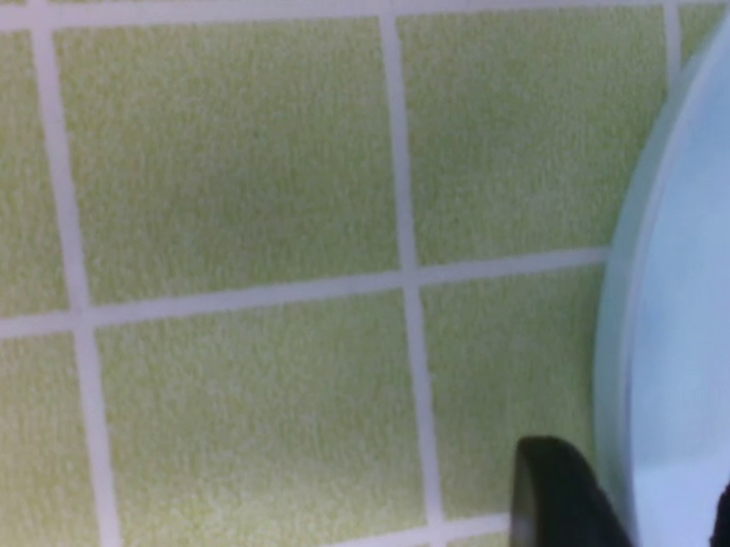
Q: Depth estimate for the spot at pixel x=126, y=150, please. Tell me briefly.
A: The depth of the spot at pixel x=126, y=150 is 14.7cm.
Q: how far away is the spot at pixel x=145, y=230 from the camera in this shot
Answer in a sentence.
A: Measured from the camera, the spot at pixel x=145, y=230 is 14.8cm away.
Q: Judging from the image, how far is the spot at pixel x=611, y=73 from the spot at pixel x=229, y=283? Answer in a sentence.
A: Taking depth into account, the spot at pixel x=611, y=73 and the spot at pixel x=229, y=283 are 8.9cm apart.
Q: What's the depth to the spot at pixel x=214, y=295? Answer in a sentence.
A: The distance from the camera to the spot at pixel x=214, y=295 comes out to 15.2cm.
